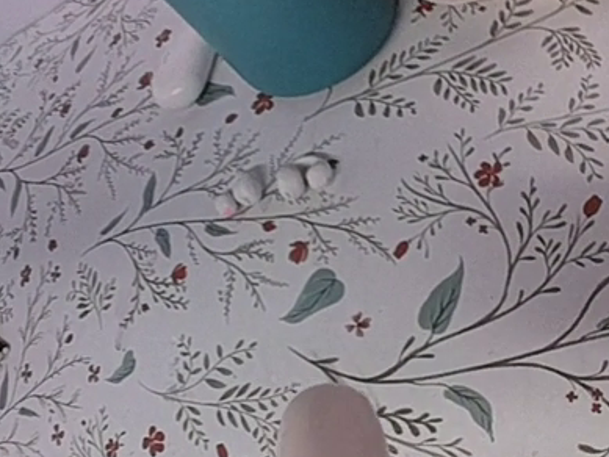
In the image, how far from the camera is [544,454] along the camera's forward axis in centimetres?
17.2

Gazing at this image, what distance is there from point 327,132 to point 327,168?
27 mm

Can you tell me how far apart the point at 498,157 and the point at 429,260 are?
0.181ft

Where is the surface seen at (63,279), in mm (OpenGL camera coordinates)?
(-171, -33, -351)

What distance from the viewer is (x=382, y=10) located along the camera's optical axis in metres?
0.259

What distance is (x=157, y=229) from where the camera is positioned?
12.40 inches

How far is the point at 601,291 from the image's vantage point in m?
0.182

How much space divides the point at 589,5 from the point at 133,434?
0.330 meters

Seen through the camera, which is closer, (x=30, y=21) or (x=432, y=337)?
(x=432, y=337)

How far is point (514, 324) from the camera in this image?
196mm

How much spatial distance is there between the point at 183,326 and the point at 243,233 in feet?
0.194

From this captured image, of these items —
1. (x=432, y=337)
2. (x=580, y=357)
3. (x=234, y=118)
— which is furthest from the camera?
(x=234, y=118)

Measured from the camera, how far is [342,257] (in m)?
0.245

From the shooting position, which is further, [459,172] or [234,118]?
[234,118]

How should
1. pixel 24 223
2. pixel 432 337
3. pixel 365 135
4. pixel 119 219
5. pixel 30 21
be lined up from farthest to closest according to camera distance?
pixel 30 21
pixel 24 223
pixel 119 219
pixel 365 135
pixel 432 337

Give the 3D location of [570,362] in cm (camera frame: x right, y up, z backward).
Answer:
(10.0, -4.9, -17.9)

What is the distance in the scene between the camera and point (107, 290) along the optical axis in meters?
0.322

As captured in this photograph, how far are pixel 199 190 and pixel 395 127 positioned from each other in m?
0.120

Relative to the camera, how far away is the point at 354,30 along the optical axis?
0.251 m

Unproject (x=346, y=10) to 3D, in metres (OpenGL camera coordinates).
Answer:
(0.019, 0.105, -0.241)

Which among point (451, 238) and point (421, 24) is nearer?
point (451, 238)

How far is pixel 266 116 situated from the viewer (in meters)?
0.301

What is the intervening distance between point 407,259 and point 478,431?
0.260 feet
